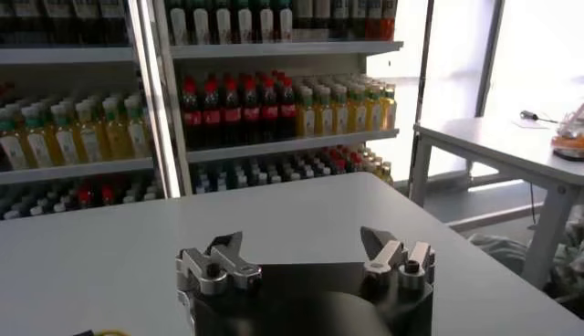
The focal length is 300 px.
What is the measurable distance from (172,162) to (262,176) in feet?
1.138

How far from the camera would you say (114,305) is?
0.336m

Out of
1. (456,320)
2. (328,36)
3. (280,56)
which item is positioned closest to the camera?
(456,320)

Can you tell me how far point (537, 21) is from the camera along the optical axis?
207.6 centimetres

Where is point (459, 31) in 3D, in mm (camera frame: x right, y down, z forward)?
(1076, -902, 1942)

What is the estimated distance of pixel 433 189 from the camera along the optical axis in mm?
2320

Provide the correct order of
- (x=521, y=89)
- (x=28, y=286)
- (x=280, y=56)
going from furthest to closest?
(x=521, y=89) → (x=280, y=56) → (x=28, y=286)

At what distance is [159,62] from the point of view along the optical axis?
896 millimetres

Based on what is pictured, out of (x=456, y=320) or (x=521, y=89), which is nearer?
(x=456, y=320)

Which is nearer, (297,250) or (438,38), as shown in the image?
(297,250)

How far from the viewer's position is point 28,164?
965mm

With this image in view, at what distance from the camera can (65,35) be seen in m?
0.919

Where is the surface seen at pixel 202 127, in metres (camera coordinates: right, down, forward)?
(-0.341, -0.153, 1.092)

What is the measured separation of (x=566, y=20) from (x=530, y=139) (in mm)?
2011

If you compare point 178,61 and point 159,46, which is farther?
point 178,61

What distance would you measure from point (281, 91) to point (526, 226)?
1257 mm

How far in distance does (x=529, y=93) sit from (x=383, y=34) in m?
1.781

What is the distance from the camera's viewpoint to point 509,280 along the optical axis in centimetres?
35.5

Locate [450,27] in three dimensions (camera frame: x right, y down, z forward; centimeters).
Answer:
(100.0, -91.1, 191.2)

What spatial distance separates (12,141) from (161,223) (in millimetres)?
817

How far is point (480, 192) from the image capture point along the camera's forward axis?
7.476ft

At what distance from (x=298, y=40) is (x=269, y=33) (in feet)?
0.382

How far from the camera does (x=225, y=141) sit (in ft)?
3.737
